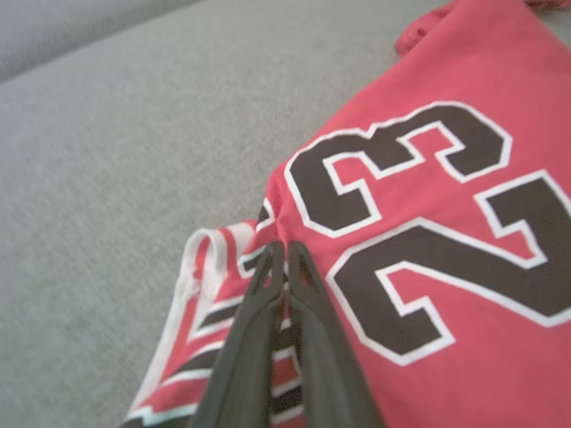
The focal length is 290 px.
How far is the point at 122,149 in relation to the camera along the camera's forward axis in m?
0.158

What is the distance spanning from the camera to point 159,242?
0.396ft

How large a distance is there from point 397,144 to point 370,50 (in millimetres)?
142

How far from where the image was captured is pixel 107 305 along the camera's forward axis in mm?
104

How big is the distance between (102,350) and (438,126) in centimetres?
16.0

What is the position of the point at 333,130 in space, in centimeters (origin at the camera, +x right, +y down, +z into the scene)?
(2.3, -4.1, 14.3)

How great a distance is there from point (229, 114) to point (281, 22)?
0.156 m

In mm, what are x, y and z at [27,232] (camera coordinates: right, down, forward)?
(-116, 8, 125)

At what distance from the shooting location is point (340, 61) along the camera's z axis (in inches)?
8.50

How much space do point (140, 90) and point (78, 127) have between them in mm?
48

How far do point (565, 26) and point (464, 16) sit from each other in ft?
0.864

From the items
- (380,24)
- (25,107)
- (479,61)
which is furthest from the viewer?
(380,24)

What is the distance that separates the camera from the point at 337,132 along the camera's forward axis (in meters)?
0.140

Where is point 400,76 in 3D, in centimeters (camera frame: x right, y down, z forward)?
(6.0, -7.1, 15.3)

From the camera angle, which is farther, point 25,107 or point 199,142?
point 25,107

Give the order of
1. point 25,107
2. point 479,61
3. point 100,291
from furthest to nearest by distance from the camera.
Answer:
point 25,107 > point 479,61 > point 100,291

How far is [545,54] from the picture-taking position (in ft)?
0.484

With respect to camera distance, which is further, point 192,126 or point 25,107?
point 25,107

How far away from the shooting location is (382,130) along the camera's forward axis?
136 mm

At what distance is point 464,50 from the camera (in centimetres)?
15.5

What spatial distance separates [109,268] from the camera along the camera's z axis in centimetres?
11.3

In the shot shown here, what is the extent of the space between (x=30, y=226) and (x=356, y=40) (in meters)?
0.255

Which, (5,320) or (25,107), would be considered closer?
(5,320)
